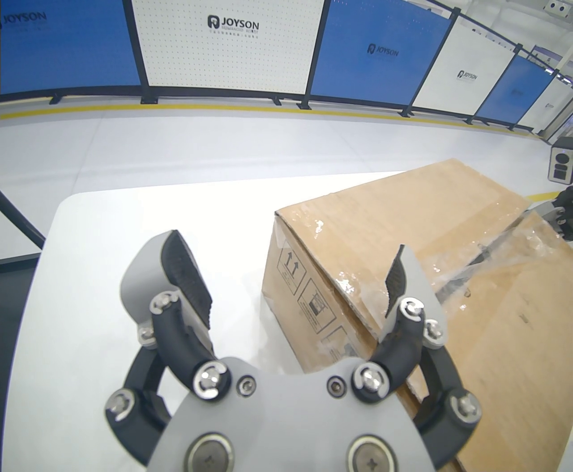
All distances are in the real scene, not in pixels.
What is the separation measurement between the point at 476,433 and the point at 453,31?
3439 mm

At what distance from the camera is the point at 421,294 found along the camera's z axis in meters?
0.087

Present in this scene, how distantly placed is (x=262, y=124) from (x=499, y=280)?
2.054 metres

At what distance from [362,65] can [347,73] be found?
174 mm

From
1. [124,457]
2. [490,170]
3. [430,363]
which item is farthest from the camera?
[490,170]

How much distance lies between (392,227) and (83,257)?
38.9 centimetres

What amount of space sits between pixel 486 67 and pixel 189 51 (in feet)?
11.706

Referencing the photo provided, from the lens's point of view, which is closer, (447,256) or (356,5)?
(447,256)

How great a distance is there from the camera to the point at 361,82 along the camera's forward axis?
2273 mm

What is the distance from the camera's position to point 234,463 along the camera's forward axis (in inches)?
1.70

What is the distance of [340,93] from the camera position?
7.575ft

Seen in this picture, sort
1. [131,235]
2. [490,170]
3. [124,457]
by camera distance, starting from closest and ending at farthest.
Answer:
[124,457] → [131,235] → [490,170]

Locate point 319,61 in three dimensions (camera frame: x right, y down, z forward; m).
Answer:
(0.265, -1.682, 1.991)

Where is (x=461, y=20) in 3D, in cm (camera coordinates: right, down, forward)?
(179.0, -229.5, 195.6)

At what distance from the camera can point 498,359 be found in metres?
0.120

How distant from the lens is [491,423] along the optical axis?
9.8 centimetres

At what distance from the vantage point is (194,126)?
65.85 inches

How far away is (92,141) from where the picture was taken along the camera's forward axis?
4.447 feet

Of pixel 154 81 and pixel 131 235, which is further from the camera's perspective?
pixel 154 81

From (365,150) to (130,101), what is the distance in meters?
2.107

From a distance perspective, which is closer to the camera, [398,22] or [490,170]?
[398,22]

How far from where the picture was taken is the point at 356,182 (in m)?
0.487

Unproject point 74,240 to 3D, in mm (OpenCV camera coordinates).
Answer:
(-314, 6, 292)
